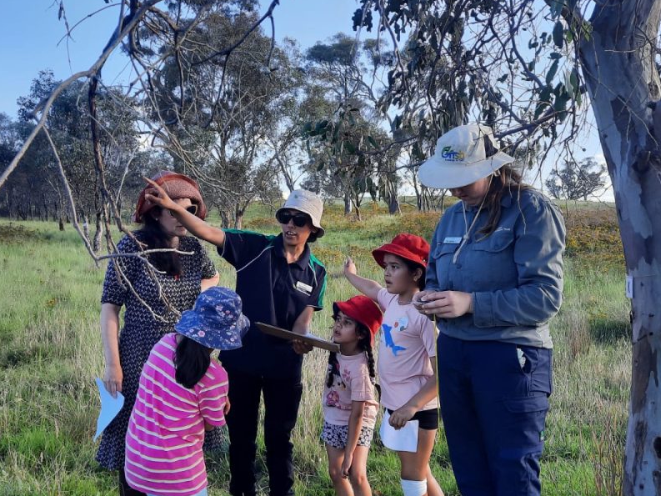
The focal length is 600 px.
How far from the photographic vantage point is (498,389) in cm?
230

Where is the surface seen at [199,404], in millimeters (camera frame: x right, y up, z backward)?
(-548, -658, -2489)

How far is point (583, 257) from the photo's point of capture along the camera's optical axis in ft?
46.0

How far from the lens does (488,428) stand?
2.35m

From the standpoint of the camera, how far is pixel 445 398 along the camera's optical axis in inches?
100

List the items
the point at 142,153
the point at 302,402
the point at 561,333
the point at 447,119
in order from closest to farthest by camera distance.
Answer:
the point at 142,153 < the point at 447,119 < the point at 302,402 < the point at 561,333

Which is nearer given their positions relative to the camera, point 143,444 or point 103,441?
point 143,444

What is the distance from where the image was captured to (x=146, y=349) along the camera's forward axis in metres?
2.99

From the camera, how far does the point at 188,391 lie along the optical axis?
2.46m

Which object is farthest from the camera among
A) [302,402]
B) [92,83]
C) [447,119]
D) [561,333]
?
[561,333]

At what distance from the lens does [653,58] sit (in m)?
2.46

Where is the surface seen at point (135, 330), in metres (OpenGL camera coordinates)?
(-0.99, -0.42, -3.03)

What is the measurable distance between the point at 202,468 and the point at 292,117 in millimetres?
17980

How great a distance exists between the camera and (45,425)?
442cm

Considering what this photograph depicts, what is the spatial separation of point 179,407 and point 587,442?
126 inches

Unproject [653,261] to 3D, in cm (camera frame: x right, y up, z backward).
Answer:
(130, -6, -242)

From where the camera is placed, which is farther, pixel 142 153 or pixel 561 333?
pixel 561 333

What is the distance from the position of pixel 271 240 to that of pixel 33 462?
2.23 meters

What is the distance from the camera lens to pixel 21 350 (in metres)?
6.55

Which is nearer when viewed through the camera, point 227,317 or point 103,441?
point 227,317

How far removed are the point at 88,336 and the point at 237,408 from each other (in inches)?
174

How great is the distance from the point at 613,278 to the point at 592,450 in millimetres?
8869

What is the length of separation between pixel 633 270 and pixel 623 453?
144 cm
